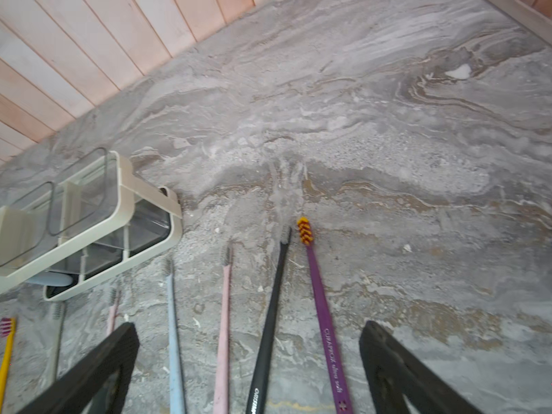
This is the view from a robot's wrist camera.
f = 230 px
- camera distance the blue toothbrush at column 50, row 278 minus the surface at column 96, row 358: 20.5 centimetres
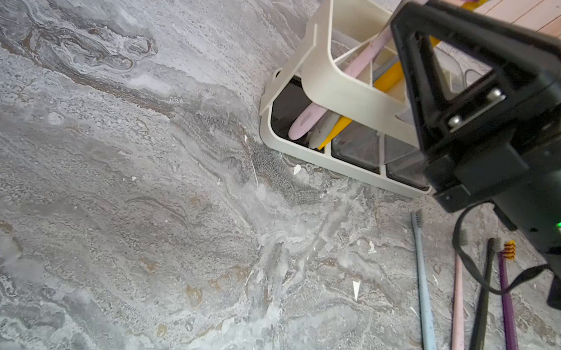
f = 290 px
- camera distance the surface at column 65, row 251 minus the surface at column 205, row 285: -3.8 centimetres
